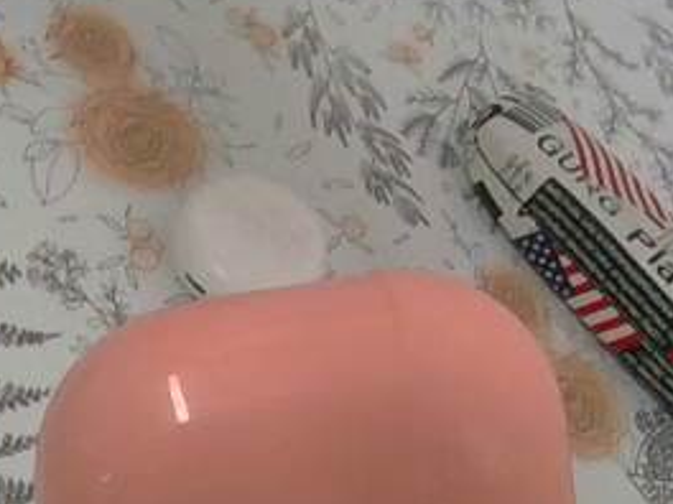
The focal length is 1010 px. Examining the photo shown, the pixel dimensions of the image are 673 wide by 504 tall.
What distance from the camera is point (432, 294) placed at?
8.2 cm

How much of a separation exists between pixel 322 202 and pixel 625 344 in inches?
4.67

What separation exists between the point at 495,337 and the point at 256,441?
2.1 cm

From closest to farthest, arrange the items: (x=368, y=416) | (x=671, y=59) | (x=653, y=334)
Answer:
(x=368, y=416) → (x=653, y=334) → (x=671, y=59)

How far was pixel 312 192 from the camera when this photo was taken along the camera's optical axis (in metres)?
0.355

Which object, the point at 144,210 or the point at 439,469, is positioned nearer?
the point at 439,469

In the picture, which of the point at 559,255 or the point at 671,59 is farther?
the point at 671,59

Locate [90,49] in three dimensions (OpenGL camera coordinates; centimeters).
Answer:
(-8.5, 7.0, -35.2)

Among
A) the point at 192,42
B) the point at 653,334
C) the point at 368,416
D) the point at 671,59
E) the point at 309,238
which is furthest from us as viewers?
the point at 671,59

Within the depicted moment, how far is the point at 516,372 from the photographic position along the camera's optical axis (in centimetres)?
8.0

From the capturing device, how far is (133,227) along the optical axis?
317 mm

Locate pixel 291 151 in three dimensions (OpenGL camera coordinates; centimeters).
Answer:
(-1.6, 3.5, -36.2)

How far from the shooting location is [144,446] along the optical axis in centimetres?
7.4

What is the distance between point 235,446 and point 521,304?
29.9 centimetres

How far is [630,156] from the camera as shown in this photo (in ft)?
1.444

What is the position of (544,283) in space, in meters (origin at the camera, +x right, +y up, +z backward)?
(0.077, -0.012, -0.375)

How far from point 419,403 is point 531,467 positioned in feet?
0.037

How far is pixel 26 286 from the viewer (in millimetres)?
290

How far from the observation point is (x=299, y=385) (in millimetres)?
75

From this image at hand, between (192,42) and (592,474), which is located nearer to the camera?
(592,474)

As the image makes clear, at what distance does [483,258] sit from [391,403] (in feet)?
0.978

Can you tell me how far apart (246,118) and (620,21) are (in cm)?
22.9

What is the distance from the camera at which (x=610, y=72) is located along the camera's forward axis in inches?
18.56
